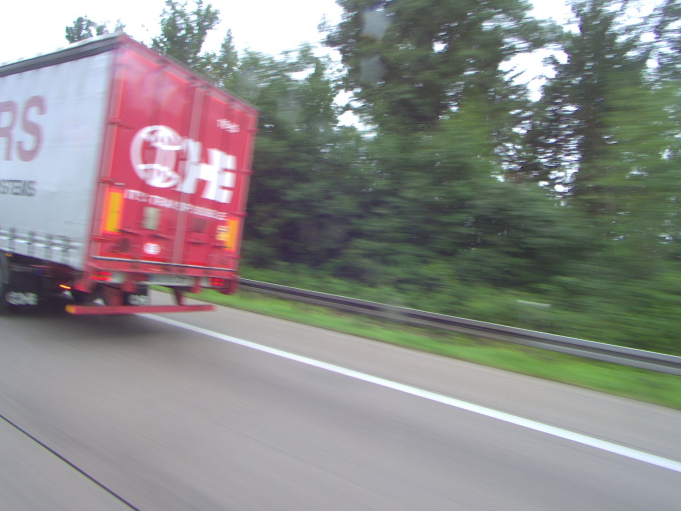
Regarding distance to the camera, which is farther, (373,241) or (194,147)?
(373,241)

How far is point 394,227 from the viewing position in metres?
15.5

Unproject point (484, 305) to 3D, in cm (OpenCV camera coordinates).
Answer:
(422, 141, 1219)

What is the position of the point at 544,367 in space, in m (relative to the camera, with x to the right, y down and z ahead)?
(3.79, 2.00, 7.73)

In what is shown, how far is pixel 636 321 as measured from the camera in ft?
34.6

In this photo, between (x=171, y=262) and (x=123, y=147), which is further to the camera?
(x=171, y=262)

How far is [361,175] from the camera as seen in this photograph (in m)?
16.0

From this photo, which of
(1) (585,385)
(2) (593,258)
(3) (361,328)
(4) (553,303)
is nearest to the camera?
(1) (585,385)

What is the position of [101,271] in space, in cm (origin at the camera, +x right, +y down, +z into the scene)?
(-280, 18, 493)

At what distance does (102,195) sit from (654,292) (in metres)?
12.9

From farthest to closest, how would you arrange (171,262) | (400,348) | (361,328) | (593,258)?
(593,258) > (361,328) > (400,348) > (171,262)

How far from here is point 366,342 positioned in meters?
8.78

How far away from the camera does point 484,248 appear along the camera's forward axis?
48.3 feet

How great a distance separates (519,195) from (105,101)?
12386mm

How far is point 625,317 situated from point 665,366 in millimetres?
4061

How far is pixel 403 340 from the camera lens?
9.16m

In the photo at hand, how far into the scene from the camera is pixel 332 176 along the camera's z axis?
20317 mm

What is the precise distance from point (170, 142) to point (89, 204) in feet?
3.86

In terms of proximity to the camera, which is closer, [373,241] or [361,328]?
[361,328]

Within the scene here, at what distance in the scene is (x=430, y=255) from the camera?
15.4 m

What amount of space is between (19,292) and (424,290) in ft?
36.2

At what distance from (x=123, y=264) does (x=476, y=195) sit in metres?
12.3

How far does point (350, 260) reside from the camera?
626 inches
